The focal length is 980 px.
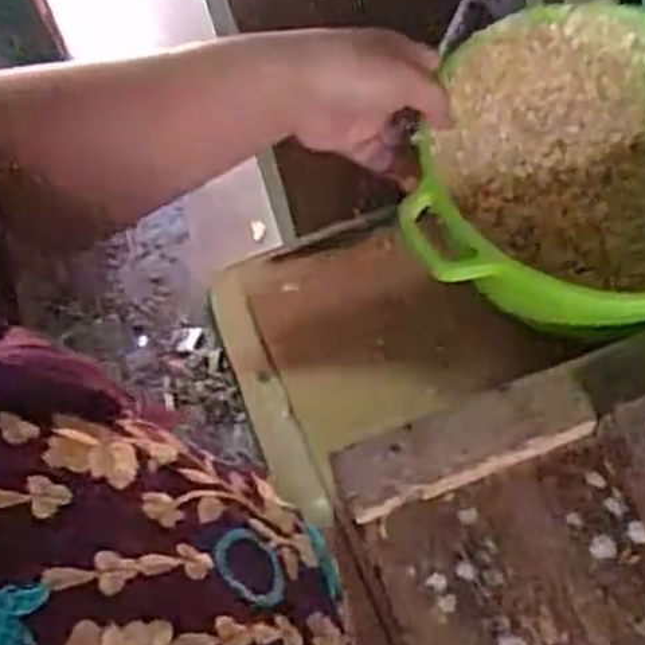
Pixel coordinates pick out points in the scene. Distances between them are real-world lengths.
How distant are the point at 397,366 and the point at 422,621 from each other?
0.169m

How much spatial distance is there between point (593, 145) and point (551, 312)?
0.539ft

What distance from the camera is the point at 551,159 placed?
629 millimetres

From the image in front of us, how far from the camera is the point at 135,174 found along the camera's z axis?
499 mm

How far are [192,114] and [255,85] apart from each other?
0.116 ft

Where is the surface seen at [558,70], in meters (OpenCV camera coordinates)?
(0.152, -0.162, 0.614)

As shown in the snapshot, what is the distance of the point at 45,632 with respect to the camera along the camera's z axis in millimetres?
214

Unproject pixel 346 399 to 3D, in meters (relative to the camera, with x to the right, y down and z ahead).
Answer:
(0.015, 0.045, 0.575)

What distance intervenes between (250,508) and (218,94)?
269 mm

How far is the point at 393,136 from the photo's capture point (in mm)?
550

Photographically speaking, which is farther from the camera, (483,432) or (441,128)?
(441,128)

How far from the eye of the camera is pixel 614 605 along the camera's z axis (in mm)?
454

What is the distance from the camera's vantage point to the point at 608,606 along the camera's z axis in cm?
45.4

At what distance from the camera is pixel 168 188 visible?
20.01 inches

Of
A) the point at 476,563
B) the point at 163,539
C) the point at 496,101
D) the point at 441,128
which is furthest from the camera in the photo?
the point at 496,101

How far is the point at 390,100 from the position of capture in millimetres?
524

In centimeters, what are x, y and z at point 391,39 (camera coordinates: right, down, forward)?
(3.8, -15.1, 51.8)

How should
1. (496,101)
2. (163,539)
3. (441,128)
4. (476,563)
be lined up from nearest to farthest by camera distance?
1. (163,539)
2. (476,563)
3. (441,128)
4. (496,101)

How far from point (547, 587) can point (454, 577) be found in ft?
0.146

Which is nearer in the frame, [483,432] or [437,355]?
[483,432]

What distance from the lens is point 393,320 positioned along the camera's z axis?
1.929ft

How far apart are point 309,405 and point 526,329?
13.4cm
